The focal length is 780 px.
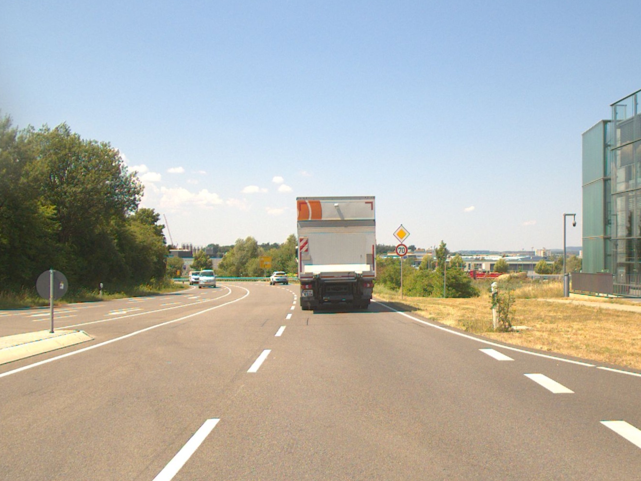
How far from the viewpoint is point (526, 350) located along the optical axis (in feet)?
41.3

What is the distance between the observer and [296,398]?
28.1ft

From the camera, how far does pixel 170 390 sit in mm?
9026

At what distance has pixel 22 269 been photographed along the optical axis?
51.9m

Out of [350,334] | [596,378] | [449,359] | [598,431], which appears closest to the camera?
[598,431]

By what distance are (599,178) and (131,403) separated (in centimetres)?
4412

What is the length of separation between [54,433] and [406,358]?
239 inches

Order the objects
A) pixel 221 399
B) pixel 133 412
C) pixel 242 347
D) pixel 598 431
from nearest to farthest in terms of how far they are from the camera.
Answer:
pixel 598 431 → pixel 133 412 → pixel 221 399 → pixel 242 347

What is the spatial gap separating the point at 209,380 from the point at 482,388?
3.40 meters

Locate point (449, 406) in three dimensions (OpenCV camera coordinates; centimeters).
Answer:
(134, 165, 800)

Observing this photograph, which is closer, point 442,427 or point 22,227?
point 442,427

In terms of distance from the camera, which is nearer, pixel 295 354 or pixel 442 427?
pixel 442 427

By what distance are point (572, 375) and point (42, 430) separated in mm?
6311

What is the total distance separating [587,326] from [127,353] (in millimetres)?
10624

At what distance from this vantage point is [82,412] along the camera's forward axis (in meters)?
7.85

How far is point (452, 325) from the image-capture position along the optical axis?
1810 cm

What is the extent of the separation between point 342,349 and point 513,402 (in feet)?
18.1

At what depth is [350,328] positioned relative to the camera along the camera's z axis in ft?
57.9

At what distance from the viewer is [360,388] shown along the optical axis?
9104 millimetres

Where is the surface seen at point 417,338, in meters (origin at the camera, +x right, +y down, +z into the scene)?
(1.88, 1.81, 15.02)

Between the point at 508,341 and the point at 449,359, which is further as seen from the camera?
the point at 508,341

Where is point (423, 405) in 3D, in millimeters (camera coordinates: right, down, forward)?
(1064, 1629, 7964)

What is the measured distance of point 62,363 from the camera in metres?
11.8
